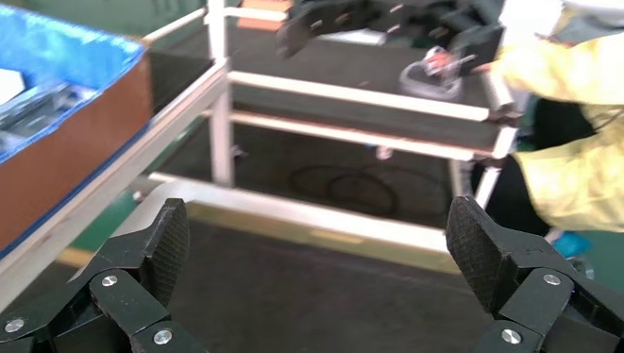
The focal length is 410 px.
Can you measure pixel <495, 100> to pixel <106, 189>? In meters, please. I get 1.001 meters.
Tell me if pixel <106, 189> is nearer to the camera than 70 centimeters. Yes
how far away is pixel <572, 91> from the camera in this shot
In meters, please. Looks like 1.080 meters.
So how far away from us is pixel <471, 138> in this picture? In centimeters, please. The camera is 103.9 centimeters from pixel <471, 138>.
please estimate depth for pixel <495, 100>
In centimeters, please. 109.4 centimeters from the camera.
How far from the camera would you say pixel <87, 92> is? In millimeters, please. Roughly 448 millimeters from the viewpoint.
